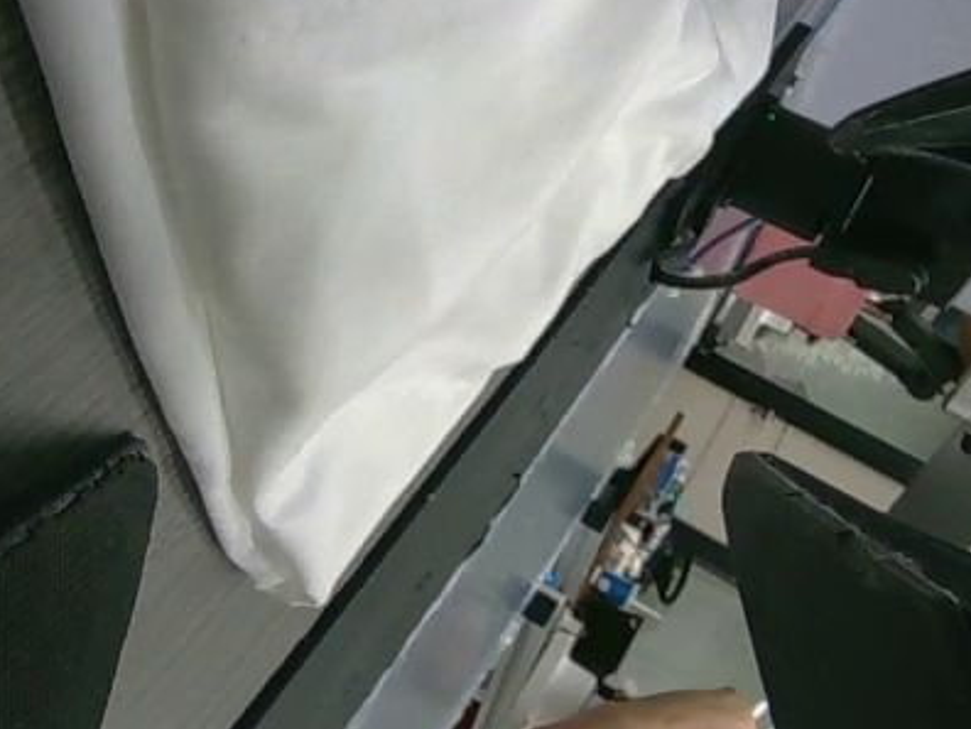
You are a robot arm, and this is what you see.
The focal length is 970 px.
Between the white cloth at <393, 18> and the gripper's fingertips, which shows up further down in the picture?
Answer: The gripper's fingertips are further down in the picture.
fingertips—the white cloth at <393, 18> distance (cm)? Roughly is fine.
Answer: It measures 7 centimeters.
